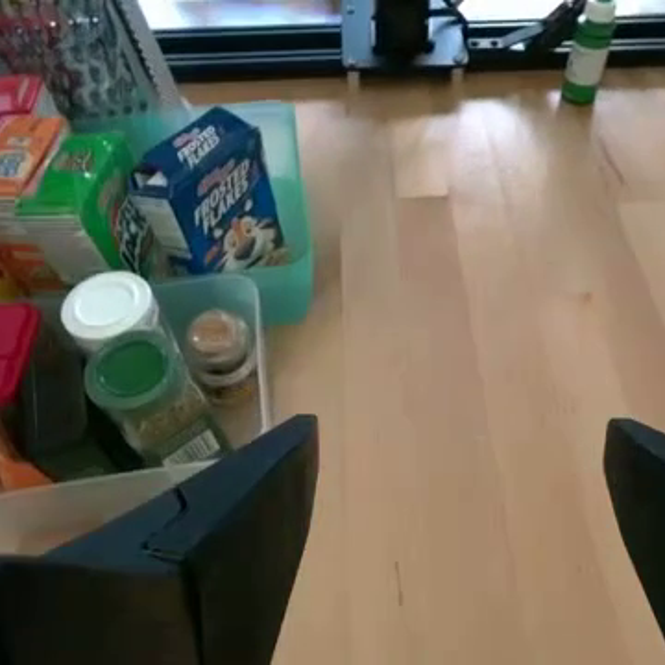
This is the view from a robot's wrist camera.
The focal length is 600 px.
**Question:** In terms of width, is the white cap at pixel x=109, y=305 larger than 2 centimetres? Write 1 for yes and 0 for no.
**Answer:** 1

**Question:** Moving the white cap at pixel x=109, y=305 toward the box at pixel x=204, y=200: up or down, as seen in the picture?
**Answer:** Up.

**Question:** How should the green-lidded jar at pixel x=143, y=388 be displaced, using the camera's left/right, up/down and forward/back directions, so that it sits where the box at pixel x=204, y=200 is?
**Answer:** 0.0 centimetres right, 10.7 centimetres up, 8.3 centimetres forward.

